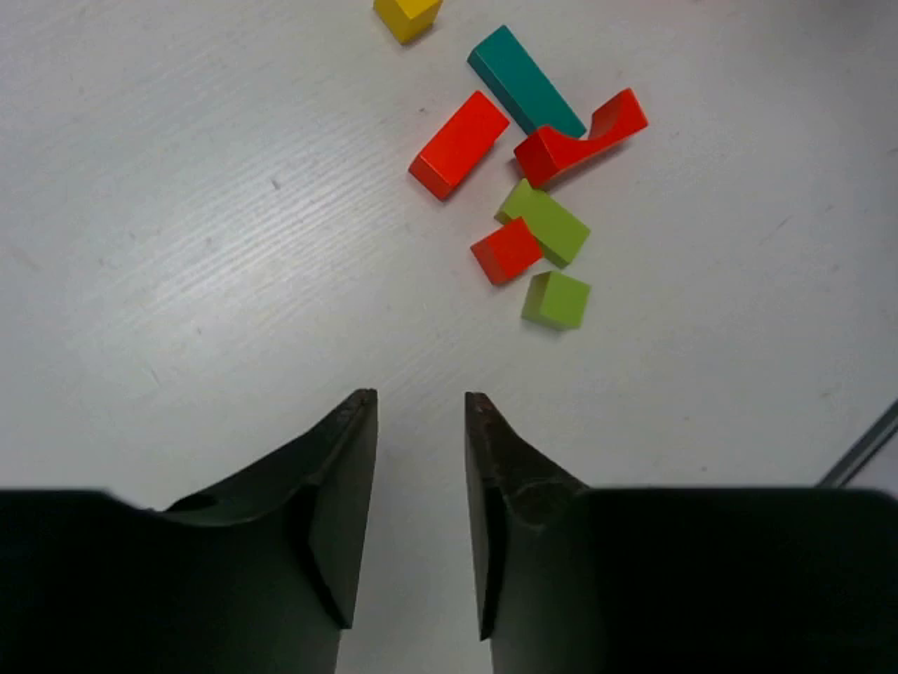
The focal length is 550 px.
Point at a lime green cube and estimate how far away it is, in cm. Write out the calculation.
Pixel: (556, 295)
Endpoints: (528, 291), (584, 308)
Size in the image = √((584 - 528)² + (308 - 291)²) = 59 px
Real size ≈ 3.2 cm
Distance = focal length · real size / size in the image = 550 · 3.2 / 59 = 29.8 cm
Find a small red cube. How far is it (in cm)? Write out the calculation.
Pixel: (507, 253)
Endpoints: (483, 267), (533, 236)
Size in the image = √((533 - 483)² + (267 - 236)²) = 59 px
Real size ≈ 3.1 cm
Distance = focal length · real size / size in the image = 550 · 3.1 / 59 = 28.9 cm
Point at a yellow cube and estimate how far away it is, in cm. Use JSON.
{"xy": [407, 27], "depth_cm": 28.3}
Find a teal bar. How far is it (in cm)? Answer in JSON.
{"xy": [500, 59], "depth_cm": 30.1}
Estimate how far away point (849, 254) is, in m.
0.381
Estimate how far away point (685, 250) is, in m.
0.345
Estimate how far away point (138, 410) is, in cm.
26.1
